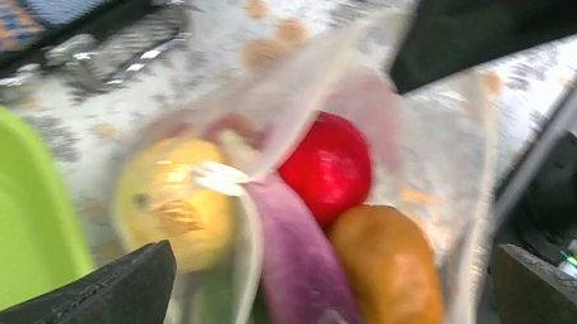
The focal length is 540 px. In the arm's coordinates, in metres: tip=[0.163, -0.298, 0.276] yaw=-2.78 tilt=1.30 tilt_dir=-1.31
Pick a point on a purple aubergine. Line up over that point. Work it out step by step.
Purple aubergine: pixel (312, 320)
Going straight down, the gripper lands at: (242, 323)
Gap right in the image: about 0.025 m
Gap up in the image: about -0.002 m
Image right, in the arm's axes = (cos(yaw), sin(yaw)) = (cos(-2.78), sin(-2.78)) = (-0.935, -0.354)
Image up, in the arm's axes = (-sin(yaw), cos(yaw)) = (0.354, -0.935)
Move = gap right * image right + gap up * image up = 0.025 * (-0.935, -0.354) + (-0.002) * (0.354, -0.935) = (-0.024, -0.007) m
New position = tip + move = (0.163, -0.298) + (-0.024, -0.007) = (0.139, -0.305) m
Length of the move = sqrt((-0.024)^2 + (-0.007)^2) = 0.025 m
Lined up before the move (within 0.02 m)? 0.025 >= 0.02, so no
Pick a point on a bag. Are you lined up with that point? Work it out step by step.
Bag: pixel (445, 150)
Going straight down, the gripper lands at: (242, 323)
Gap right in the image: about 0.211 m
Gap up in the image: about 0.199 m
Image right, in the arm's axes = (cos(yaw), sin(yaw)) = (cos(-2.78), sin(-2.78)) = (-0.935, -0.354)
Image up, in the arm's axes = (-sin(yaw), cos(yaw)) = (0.354, -0.935)
Move = gap right * image right + gap up * image up = 0.211 * (-0.935, -0.354) + 0.199 * (0.354, -0.935) = (-0.127, -0.261) m
New position = tip + move = (0.163, -0.298) + (-0.127, -0.261) = (0.036, -0.559) m
Length of the move = sqrt((-0.127)^2 + (-0.261)^2) = 0.290 m
Lined up (within 0.02 m)? 0.290 >= 0.02, so no
